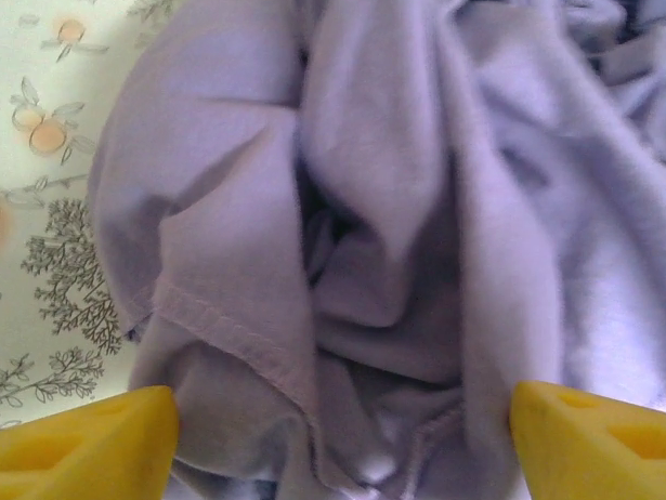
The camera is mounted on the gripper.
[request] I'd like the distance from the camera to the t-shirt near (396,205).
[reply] about 4.3 inches
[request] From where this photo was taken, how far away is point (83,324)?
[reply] about 5.9 inches
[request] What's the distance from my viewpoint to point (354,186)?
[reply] about 4.5 inches
